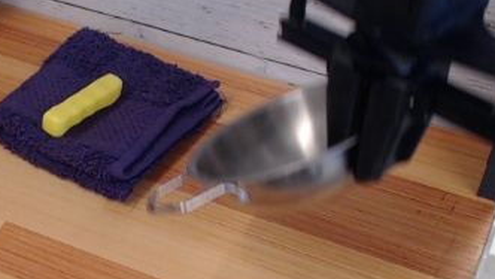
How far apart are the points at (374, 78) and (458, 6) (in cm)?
3.9
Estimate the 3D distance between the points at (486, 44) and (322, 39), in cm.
6.3
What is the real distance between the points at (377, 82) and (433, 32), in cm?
3.1
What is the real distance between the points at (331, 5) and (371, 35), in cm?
2.2
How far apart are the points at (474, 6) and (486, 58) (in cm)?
3.4
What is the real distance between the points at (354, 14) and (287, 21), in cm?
3.9
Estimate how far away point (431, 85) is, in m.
0.33
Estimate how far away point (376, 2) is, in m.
0.32
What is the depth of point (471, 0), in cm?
32.7
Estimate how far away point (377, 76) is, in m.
0.34
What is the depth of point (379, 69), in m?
0.34
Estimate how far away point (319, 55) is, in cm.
36.0
